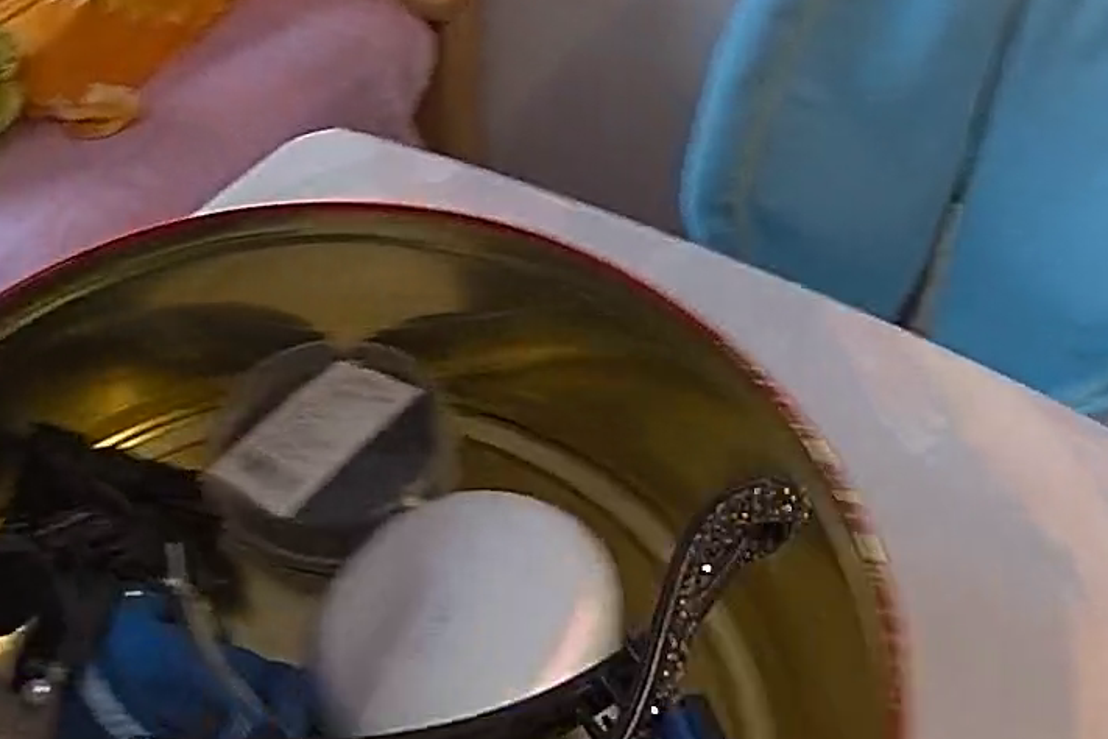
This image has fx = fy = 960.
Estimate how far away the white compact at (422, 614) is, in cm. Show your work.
Actual size ≈ 8.0 cm
Opposite edges: (315, 645), (612, 561)
Size in pixels = √((612 − 315)² + (645 − 561)²) = 309 px
Depth = focal length × actual size ÷ size in pixels = 960 × 8.0 ÷ 309 = 24.9 cm
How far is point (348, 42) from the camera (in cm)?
95.7
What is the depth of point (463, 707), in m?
0.22
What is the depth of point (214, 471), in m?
0.28
